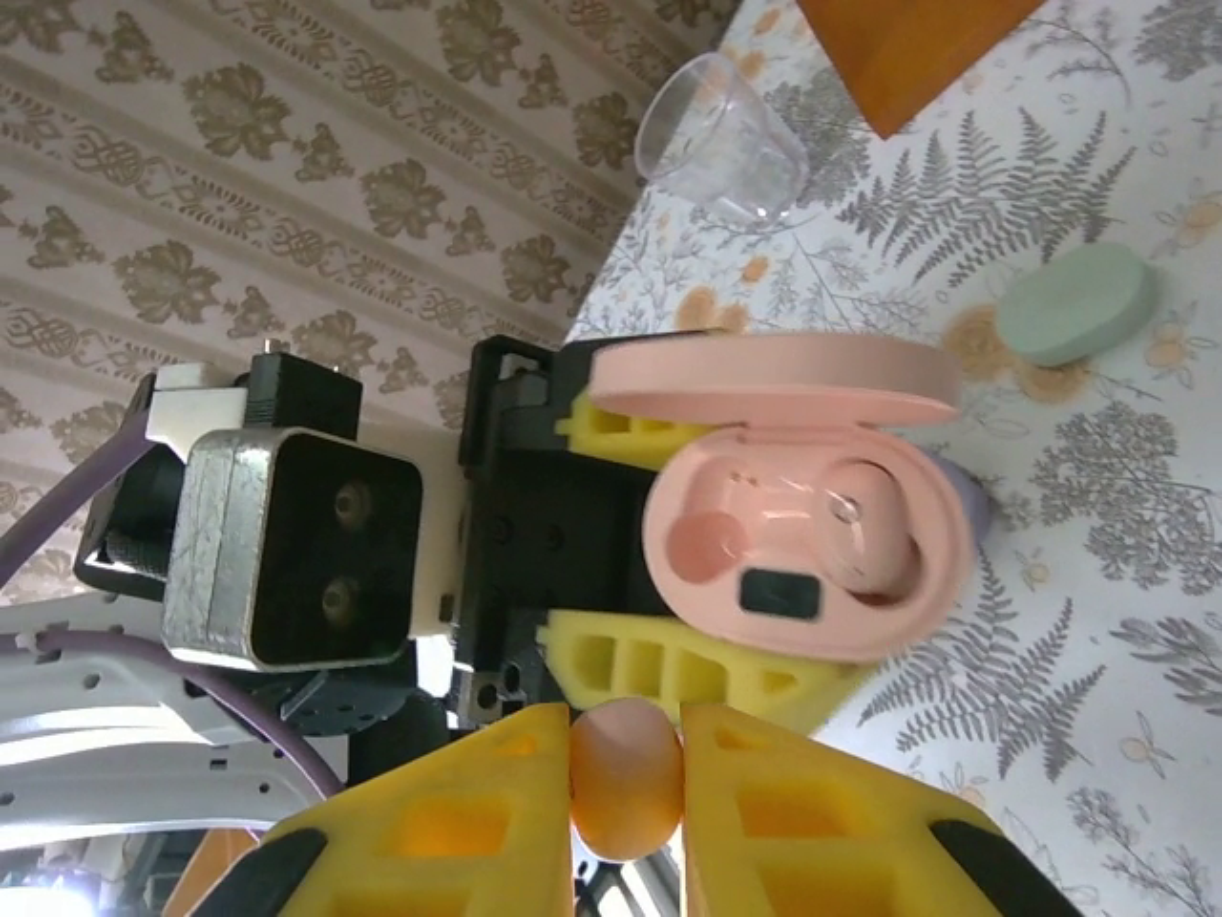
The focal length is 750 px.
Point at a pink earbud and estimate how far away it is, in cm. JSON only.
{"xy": [867, 553], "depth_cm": 12.0}
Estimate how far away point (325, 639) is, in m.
0.137
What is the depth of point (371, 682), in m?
0.266
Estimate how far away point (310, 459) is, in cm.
13.4
